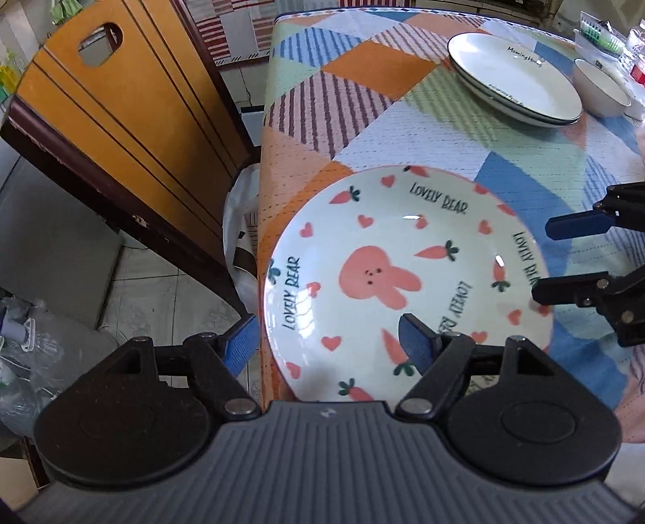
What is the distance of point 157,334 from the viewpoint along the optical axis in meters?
0.956

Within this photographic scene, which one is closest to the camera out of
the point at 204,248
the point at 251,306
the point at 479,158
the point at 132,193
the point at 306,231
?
the point at 306,231

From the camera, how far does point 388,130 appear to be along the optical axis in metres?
0.286

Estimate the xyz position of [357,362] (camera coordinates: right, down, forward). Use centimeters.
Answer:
(2.0, 7.3, 18.2)

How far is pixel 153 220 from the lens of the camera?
33.1cm

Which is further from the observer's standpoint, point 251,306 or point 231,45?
point 231,45

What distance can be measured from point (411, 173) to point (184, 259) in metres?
0.334

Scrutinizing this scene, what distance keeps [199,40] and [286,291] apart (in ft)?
1.675

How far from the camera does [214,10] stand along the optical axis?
90.4cm

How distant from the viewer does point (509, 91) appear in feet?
0.912

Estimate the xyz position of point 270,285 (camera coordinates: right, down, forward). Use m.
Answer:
(-0.034, 0.023, 0.184)

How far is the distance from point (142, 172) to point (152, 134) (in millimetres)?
72

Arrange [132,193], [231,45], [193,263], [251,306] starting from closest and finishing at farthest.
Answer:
[132,193] → [193,263] → [251,306] → [231,45]

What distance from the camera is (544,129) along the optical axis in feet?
0.918

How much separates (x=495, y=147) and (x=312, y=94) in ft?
0.711

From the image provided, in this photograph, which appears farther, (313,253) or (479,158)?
(479,158)

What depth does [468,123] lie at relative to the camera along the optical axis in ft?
0.939

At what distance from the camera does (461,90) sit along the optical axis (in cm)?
31.6

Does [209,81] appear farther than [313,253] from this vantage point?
Yes

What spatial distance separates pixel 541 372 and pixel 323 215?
17.3 centimetres

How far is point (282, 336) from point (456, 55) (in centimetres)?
37.2

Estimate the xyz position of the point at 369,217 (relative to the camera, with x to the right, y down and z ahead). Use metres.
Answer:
(0.033, -0.024, 0.226)

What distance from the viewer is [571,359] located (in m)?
0.166
